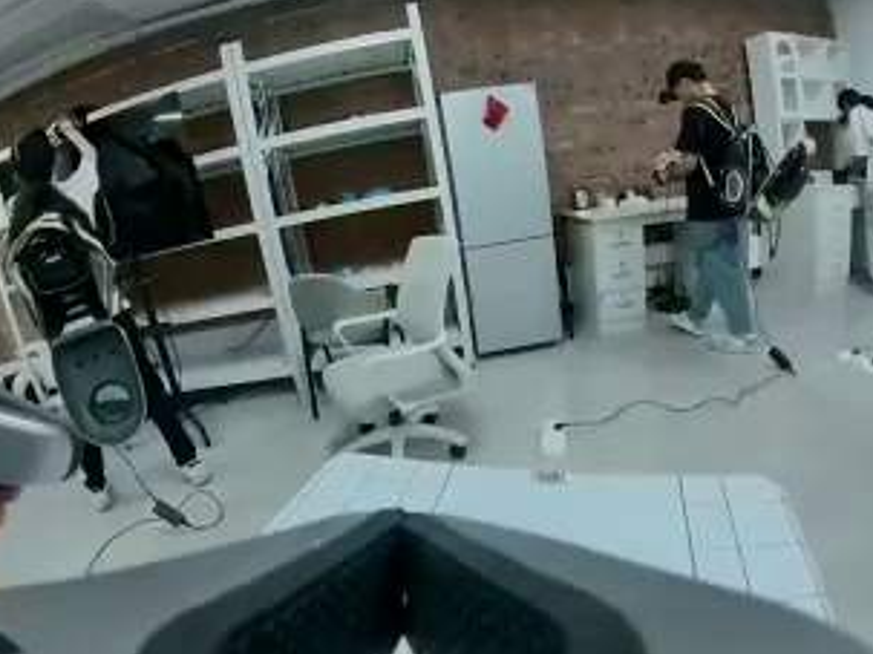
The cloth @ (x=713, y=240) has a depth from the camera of 6 feet.
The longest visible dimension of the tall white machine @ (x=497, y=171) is 5 feet.
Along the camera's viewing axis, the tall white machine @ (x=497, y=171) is 7 feet out.
